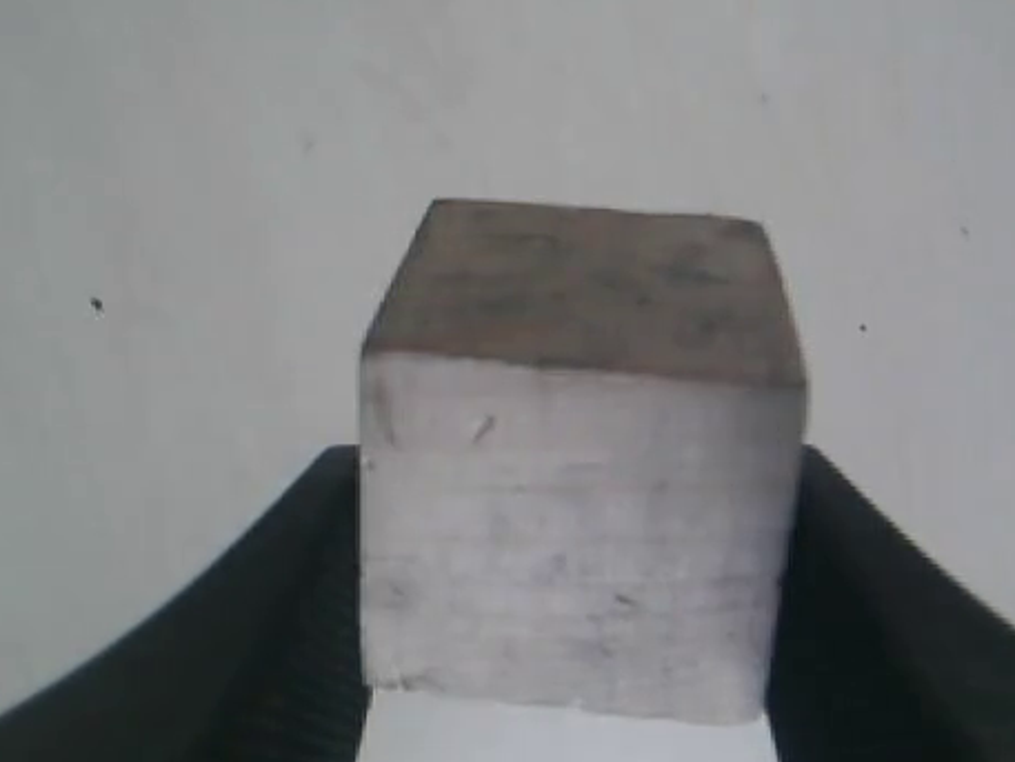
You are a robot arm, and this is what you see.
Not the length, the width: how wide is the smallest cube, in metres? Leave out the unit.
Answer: 0.037
